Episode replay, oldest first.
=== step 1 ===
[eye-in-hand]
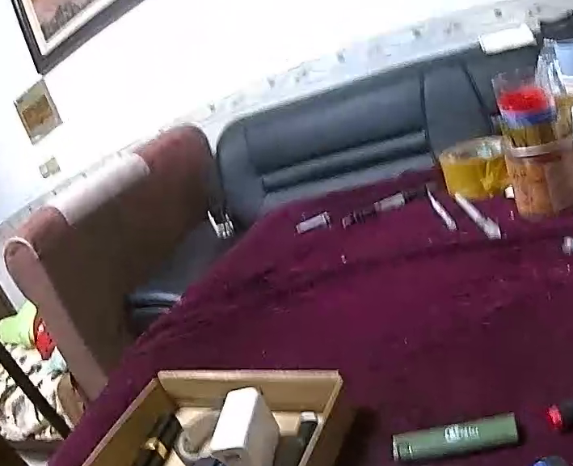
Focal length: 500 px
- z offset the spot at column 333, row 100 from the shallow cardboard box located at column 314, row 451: 136 cm
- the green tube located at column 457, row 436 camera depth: 27 cm
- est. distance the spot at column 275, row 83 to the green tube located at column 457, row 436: 178 cm
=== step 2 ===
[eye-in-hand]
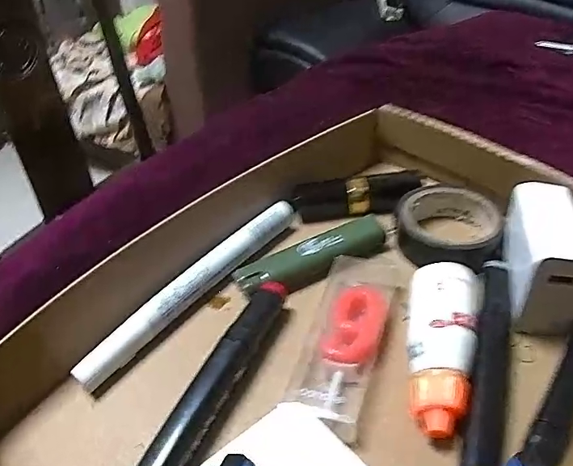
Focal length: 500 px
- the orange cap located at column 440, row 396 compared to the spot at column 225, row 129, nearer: the orange cap located at column 440, row 396
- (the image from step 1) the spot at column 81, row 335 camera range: 139 cm
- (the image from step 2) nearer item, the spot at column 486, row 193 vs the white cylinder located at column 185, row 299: the white cylinder located at column 185, row 299
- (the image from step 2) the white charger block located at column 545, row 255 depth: 17 cm
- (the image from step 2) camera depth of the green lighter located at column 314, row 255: 24 cm
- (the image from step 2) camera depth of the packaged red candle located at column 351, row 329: 20 cm
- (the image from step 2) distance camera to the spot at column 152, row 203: 31 cm
